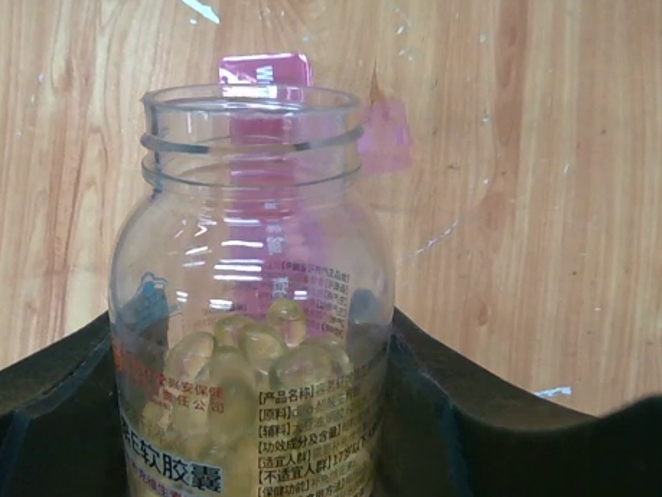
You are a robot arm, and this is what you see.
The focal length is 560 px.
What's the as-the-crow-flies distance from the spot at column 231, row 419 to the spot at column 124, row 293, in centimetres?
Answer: approx 2.7 cm
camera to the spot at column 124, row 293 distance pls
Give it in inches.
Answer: Looks like 3.5 in.
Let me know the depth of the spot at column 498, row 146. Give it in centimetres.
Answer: Estimated at 27.3 cm.
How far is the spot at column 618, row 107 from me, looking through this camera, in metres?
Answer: About 0.283 m.
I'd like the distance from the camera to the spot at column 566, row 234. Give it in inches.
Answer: 11.0 in.
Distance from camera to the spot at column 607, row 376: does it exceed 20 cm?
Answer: yes
